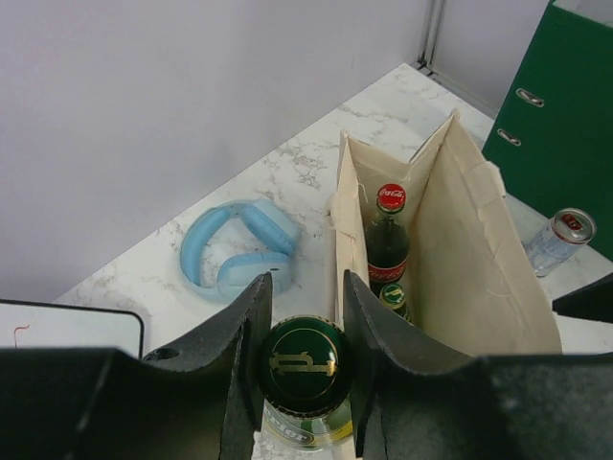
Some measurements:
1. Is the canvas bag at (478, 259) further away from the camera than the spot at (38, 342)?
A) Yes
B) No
B
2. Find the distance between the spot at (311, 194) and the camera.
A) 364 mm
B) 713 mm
B
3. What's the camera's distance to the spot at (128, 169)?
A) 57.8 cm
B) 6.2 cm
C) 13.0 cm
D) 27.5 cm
A
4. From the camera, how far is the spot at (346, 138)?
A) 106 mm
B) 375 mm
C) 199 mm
B
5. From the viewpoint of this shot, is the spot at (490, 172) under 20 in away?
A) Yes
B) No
A
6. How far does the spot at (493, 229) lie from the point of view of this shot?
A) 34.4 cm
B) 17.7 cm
A
